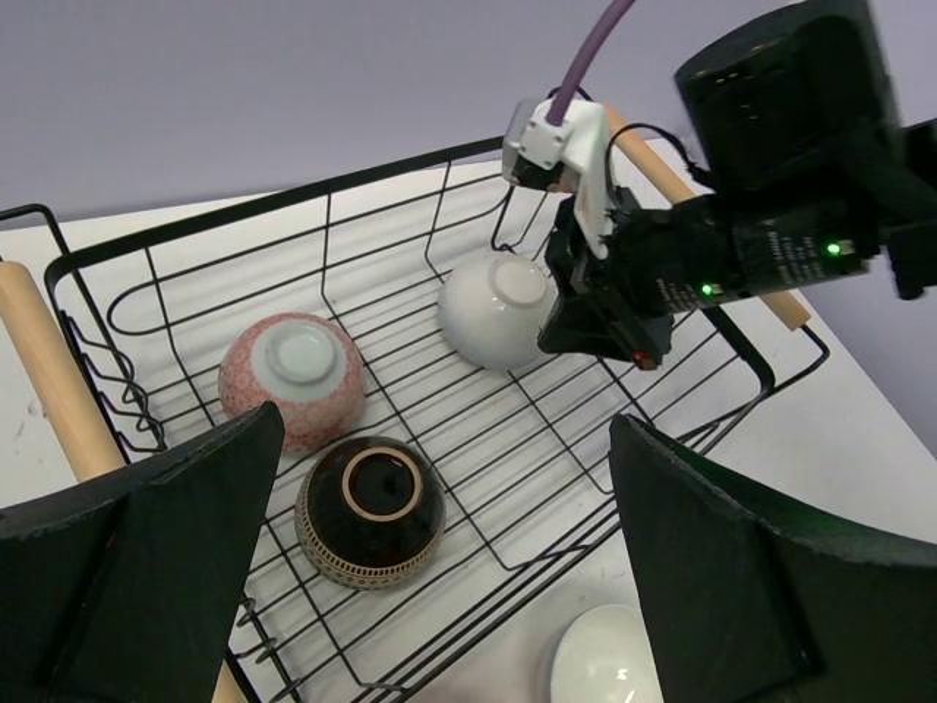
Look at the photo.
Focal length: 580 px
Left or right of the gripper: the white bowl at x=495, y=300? right
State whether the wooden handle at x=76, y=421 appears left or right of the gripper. left
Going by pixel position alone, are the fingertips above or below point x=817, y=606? above
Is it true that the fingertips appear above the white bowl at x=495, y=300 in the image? no
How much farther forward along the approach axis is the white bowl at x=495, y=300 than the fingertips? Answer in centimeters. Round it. 28
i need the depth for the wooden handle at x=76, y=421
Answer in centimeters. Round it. 25
